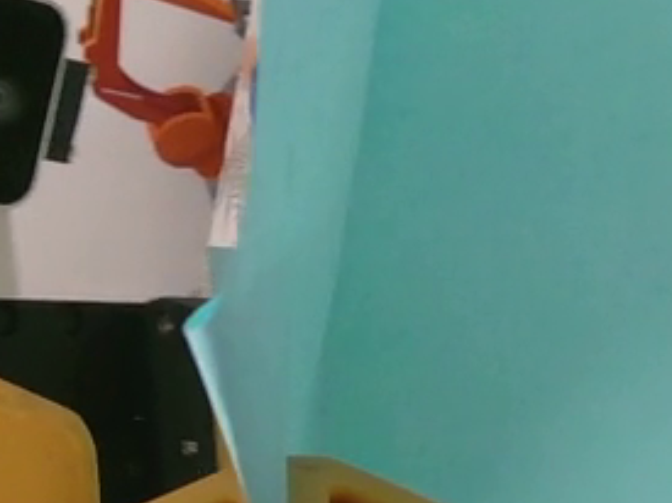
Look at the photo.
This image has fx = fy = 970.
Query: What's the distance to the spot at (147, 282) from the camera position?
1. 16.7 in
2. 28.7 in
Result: 2
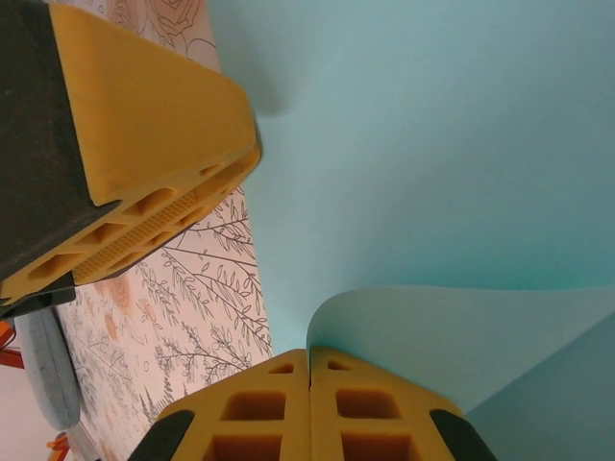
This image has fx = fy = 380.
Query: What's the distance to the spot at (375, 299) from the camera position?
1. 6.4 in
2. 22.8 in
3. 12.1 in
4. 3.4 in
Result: 4
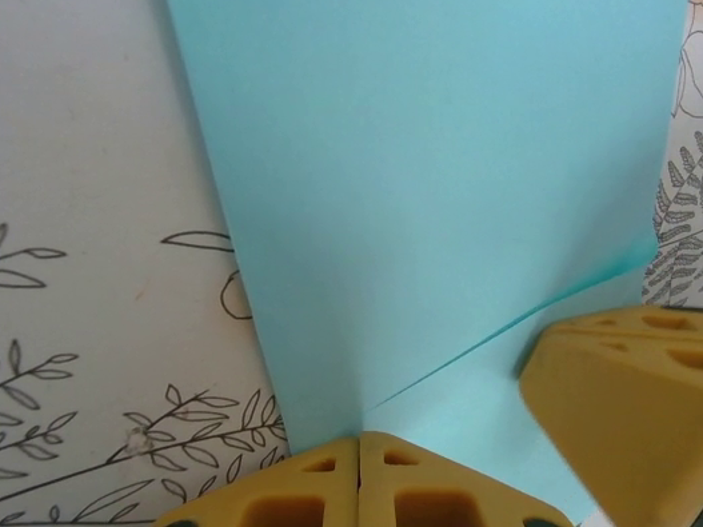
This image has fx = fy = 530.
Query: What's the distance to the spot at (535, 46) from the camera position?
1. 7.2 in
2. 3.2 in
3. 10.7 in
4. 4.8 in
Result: 2
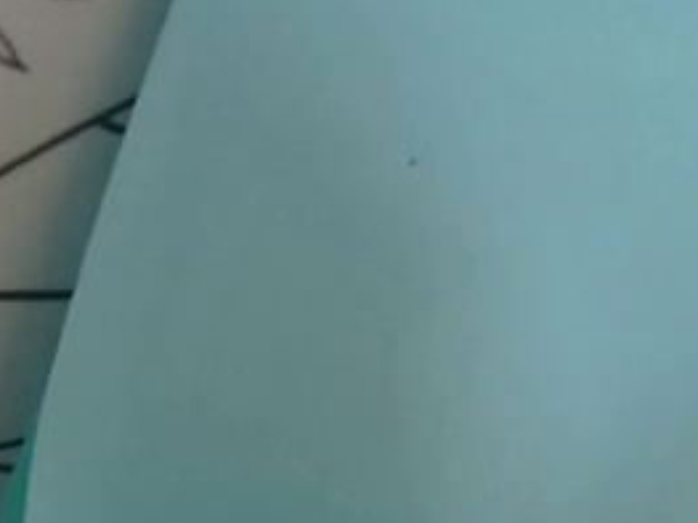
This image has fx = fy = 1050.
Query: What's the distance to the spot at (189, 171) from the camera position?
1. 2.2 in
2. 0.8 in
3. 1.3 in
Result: 1
